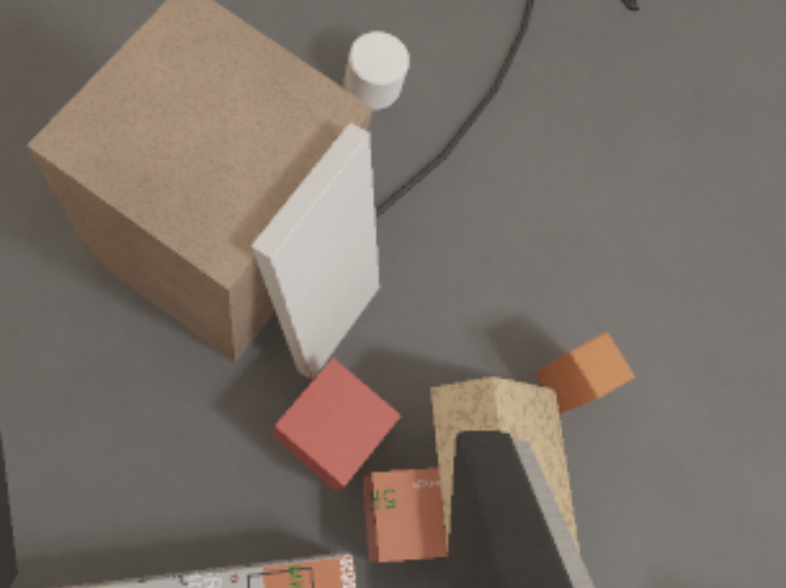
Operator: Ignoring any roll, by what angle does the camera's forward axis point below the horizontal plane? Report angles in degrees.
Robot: 71
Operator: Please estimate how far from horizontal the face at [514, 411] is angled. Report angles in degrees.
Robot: 47
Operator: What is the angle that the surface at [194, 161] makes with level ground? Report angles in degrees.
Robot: 0
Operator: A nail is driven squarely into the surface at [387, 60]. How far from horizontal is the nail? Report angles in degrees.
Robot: 90
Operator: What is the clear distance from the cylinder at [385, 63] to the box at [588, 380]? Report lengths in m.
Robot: 0.180
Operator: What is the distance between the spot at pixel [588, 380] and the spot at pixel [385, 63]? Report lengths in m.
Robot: 0.210
